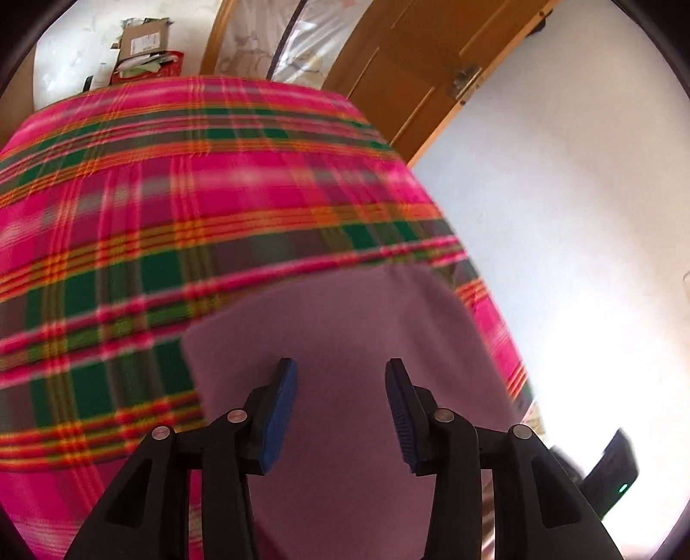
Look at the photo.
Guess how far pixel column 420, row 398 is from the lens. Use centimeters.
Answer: 9.3 cm.
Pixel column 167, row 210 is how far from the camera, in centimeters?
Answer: 19.5 cm.
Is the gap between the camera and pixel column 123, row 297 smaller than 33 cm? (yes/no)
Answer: Yes.
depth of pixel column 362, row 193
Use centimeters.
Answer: 33.1 cm.
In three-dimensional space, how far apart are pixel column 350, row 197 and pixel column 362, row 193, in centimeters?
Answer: 2.6 cm.
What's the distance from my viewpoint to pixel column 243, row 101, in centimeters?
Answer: 33.5 cm.
